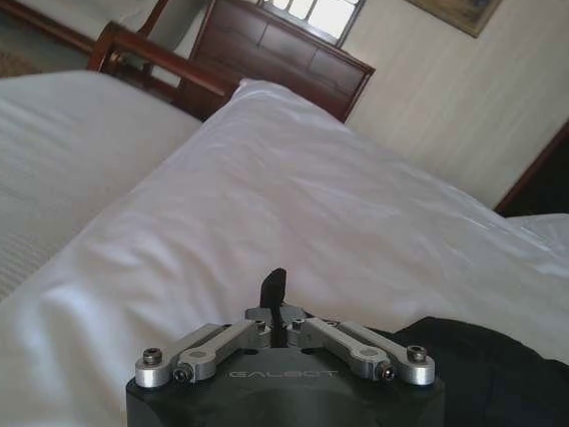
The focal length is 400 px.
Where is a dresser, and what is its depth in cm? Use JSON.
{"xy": [244, 42], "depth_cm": 259.1}
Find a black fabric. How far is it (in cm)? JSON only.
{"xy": [507, 394], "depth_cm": 25.2}
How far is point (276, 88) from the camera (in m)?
1.214
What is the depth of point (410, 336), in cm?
29.3
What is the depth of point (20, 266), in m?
0.429
